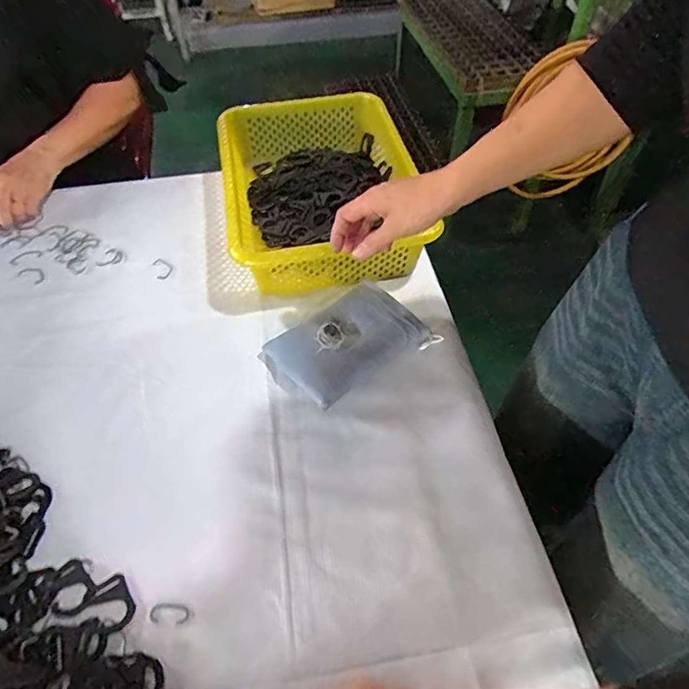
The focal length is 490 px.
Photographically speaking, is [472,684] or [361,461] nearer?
[472,684]

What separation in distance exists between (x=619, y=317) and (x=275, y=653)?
40.2 cm

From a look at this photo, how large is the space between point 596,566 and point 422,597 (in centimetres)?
19.7

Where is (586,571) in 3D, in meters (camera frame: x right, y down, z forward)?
(0.243, 0.229, 0.493)

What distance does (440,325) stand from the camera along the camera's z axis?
606 mm

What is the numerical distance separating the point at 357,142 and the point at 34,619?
2.475 feet

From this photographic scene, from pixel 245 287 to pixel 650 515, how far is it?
1.661 feet

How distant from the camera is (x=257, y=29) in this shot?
240.2cm

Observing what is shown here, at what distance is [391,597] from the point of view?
422mm

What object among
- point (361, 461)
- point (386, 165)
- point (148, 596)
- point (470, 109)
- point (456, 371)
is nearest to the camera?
point (148, 596)

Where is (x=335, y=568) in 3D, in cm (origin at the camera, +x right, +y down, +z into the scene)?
(-0.8, 20.0, 43.7)

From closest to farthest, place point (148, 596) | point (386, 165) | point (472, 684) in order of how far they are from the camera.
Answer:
point (472, 684) → point (148, 596) → point (386, 165)

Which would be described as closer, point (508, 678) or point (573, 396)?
point (508, 678)

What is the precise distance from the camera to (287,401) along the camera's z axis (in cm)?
54.1

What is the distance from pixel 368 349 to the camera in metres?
0.55

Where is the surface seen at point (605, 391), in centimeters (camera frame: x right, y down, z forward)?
(26.0, 4.7, 48.9)

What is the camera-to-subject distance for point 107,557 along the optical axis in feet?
1.45

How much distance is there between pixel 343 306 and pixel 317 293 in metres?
0.07

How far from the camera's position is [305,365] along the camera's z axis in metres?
0.53

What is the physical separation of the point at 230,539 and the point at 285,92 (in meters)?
2.51

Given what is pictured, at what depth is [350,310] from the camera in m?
0.58

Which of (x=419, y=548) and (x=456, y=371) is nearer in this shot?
(x=419, y=548)

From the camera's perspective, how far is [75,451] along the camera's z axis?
0.51 meters
